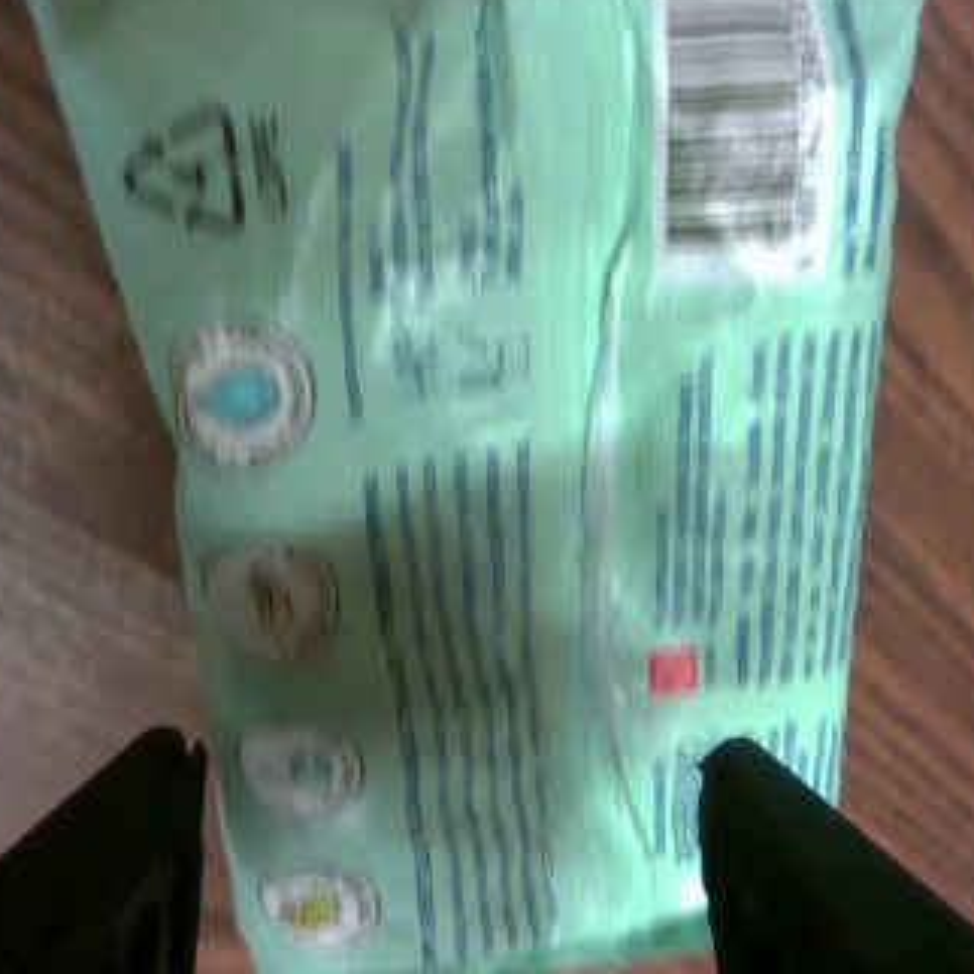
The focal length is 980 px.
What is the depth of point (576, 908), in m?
0.109
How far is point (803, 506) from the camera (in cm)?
9.8
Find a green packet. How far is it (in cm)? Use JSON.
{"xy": [482, 116], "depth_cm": 7.9}
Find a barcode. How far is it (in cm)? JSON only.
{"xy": [745, 77], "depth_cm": 8.2}
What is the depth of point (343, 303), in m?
0.080
